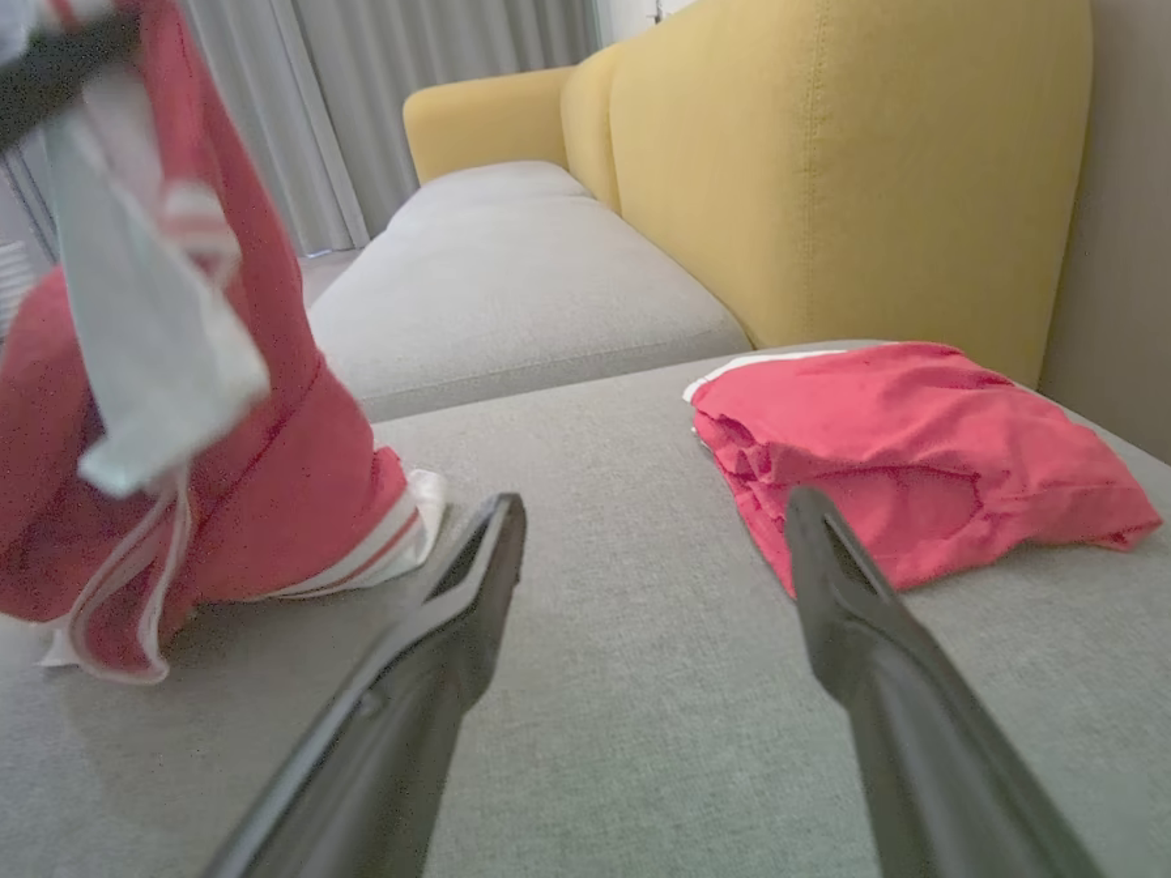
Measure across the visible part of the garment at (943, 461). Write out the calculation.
Real size ≈ 16.9 cm
Endpoints: (727, 481), (1107, 447)
Apparent size = √((1107 - 727)² + (481 - 447)²) = 382 px
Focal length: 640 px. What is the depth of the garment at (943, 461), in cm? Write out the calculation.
Distance from the camera = focal length × real size / apparent size = 640 × 16.9 / 382 = 28.3 cm
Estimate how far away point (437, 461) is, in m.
0.382
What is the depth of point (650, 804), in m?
0.195
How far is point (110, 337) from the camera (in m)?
0.166
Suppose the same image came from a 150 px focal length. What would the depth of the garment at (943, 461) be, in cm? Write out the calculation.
Distance from the camera = focal length × real size / apparent size = 150 × 16.9 / 382 = 6.6 cm
